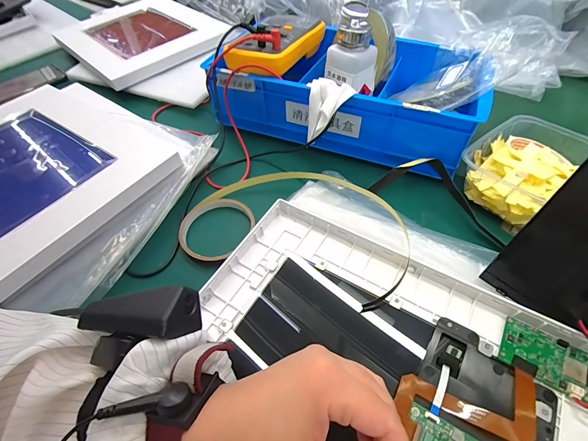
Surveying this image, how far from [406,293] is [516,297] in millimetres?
93

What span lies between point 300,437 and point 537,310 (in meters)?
0.238

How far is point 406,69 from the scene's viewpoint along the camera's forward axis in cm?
48.6

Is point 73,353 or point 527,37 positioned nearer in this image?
point 73,353

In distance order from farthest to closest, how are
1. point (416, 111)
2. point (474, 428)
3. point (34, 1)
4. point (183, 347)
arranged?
point (34, 1) → point (416, 111) → point (474, 428) → point (183, 347)

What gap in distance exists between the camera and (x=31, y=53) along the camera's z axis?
74.1cm

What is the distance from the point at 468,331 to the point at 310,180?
22.5cm

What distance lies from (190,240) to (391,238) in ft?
0.715

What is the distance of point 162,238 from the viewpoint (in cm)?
34.2

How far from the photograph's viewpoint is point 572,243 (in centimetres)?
22.8

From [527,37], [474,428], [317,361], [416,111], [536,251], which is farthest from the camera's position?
[527,37]

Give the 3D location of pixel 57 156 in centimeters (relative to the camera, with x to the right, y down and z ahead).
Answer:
(-28.6, -7.7, 38.2)

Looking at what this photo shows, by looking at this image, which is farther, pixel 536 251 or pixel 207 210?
pixel 207 210

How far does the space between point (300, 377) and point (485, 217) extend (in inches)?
11.85

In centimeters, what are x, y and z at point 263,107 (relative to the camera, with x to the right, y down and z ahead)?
(-4.1, -15.2, 42.6)

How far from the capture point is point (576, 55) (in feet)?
1.764

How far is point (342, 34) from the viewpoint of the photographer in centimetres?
37.4

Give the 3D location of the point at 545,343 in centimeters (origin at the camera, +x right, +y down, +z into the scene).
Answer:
(20.1, 9.8, 25.3)

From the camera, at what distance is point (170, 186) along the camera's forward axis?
37.5cm

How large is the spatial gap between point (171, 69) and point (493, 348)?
0.619 meters

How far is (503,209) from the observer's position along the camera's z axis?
33.5 centimetres

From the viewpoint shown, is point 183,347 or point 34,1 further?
point 34,1

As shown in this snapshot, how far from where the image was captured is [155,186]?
14.58 inches
